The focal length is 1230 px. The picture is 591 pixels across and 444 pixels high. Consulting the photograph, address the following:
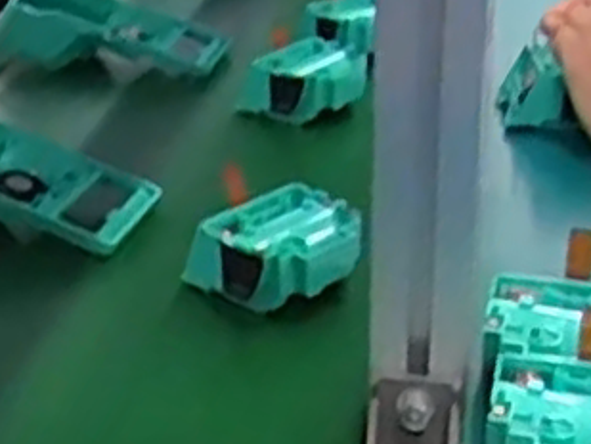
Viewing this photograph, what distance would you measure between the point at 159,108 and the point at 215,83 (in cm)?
5.1

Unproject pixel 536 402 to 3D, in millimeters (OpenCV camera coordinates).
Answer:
(94, 71, 479)

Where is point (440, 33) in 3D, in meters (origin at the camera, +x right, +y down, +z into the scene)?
(0.056, -0.073, 0.478)

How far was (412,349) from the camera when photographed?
0.53m

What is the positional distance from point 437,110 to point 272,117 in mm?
402

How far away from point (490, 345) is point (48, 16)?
1.939 feet

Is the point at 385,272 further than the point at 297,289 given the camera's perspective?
No

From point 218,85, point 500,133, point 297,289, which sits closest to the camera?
point 297,289

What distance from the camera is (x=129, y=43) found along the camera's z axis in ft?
3.33

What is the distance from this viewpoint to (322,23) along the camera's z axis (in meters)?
1.01

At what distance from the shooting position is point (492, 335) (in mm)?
530

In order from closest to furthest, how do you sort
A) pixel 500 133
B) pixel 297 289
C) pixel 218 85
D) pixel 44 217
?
pixel 297 289 < pixel 44 217 < pixel 500 133 < pixel 218 85

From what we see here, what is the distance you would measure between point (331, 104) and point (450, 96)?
39.3 centimetres

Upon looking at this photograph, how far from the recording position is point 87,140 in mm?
1036

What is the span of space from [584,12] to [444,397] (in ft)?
1.37

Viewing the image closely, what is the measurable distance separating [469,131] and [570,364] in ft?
0.34

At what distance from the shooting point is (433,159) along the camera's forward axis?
50.5 centimetres

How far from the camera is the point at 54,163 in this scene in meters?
0.77

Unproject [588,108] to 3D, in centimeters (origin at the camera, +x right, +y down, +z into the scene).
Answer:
(19.2, -7.5, 81.1)

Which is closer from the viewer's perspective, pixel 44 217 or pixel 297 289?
pixel 297 289

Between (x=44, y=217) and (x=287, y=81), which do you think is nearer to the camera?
(x=44, y=217)

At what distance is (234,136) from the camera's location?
91.9 centimetres

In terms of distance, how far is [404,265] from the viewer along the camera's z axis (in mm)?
518
